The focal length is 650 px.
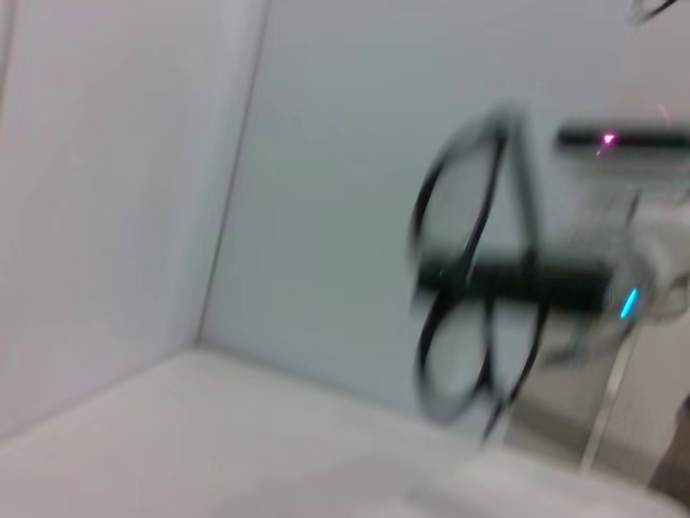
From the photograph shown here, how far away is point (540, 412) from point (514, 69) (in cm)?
115.7

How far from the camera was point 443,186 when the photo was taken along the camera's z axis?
704 millimetres

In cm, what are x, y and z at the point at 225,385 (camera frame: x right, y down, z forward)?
(-11.9, 13.2, 69.9)

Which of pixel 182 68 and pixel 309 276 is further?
pixel 309 276

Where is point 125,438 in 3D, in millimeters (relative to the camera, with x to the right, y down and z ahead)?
(-176, 146, 548)

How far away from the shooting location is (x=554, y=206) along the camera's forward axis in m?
0.68

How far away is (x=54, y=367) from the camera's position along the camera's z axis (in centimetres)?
53.6

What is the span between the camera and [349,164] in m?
0.73

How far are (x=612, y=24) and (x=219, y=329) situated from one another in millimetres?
540

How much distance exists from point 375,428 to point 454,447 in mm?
85

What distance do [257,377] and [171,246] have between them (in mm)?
179

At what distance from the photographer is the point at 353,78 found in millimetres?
718

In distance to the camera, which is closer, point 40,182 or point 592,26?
point 40,182

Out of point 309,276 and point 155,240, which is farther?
point 309,276

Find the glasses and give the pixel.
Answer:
[457,271]

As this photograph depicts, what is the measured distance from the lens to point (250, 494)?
513 mm

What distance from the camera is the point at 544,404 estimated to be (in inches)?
64.02

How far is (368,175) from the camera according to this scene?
726 mm
